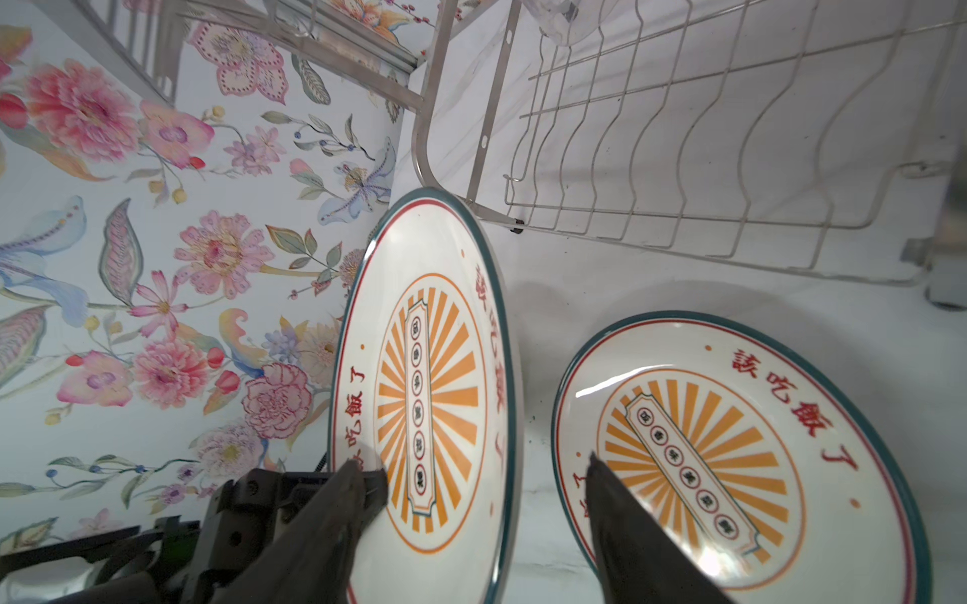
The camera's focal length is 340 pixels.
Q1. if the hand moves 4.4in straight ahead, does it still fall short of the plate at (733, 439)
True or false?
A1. false

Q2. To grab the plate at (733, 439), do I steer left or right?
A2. right

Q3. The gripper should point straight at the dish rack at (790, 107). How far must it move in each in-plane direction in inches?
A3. 8.2 right; 3.4 up

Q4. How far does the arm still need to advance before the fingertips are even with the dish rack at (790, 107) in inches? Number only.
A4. 7.0

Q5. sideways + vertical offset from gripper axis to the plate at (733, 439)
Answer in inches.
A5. 6.4 right; 3.3 down

